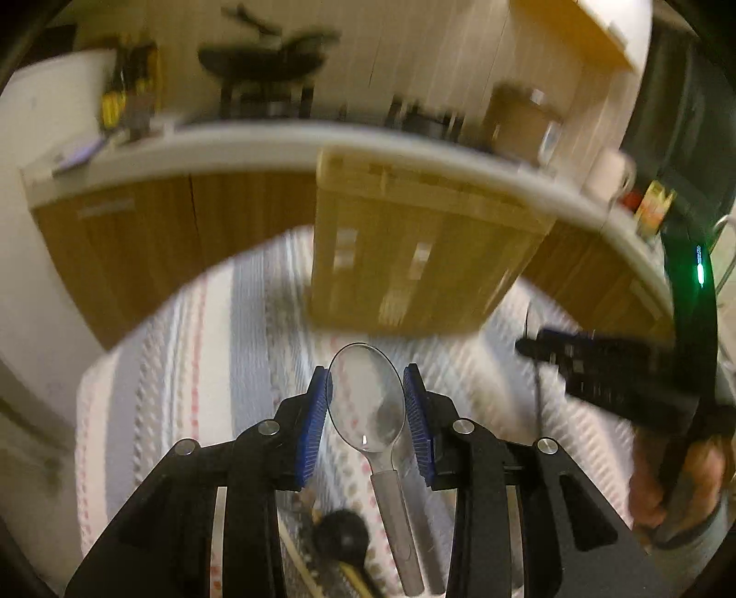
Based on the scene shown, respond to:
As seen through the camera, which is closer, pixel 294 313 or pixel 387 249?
pixel 387 249

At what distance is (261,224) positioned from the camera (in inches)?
17.05

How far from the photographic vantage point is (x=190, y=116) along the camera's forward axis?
410 millimetres

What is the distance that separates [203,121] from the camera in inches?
14.33

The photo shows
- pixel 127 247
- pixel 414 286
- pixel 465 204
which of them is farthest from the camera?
pixel 127 247

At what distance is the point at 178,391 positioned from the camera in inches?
7.20

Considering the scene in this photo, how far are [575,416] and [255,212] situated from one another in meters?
0.52

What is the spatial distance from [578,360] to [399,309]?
5.80 inches

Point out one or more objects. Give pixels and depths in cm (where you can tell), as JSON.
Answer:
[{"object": "white counter", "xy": [183, 147], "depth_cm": 28.6}, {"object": "clear plastic spoon", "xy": [368, 400]}, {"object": "black-ended utensil", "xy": [340, 532], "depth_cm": 12.8}, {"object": "tan slotted utensil basket", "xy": [413, 256], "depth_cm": 19.6}, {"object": "striped cloth", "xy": [192, 359], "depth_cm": 20.5}]

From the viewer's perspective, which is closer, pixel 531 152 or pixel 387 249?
pixel 387 249

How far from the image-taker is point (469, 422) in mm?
81

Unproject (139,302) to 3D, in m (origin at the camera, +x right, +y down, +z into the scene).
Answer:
(-0.489, -0.005, 0.460)

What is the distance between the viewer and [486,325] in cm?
29.4

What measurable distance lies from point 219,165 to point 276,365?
301 millimetres

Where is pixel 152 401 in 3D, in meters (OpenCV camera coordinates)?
(-0.174, 0.078, 0.169)

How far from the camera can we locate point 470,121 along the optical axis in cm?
89.0

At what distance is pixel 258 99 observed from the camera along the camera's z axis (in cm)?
46.8

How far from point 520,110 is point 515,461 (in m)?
0.91
